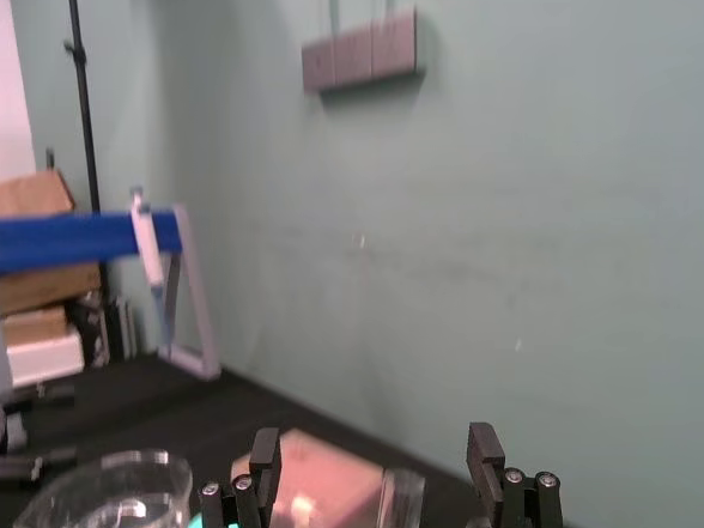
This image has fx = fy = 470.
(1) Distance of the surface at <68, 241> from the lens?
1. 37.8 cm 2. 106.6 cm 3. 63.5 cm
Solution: 3
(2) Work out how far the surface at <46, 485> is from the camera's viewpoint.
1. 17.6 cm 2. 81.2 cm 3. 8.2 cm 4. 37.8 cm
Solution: 4
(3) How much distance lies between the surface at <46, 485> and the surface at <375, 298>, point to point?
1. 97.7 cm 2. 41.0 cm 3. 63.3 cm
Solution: 3
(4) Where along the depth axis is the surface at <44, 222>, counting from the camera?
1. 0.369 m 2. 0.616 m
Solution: 2
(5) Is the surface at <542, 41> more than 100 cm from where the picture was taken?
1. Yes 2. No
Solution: 2
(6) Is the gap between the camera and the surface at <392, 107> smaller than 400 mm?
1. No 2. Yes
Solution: 1
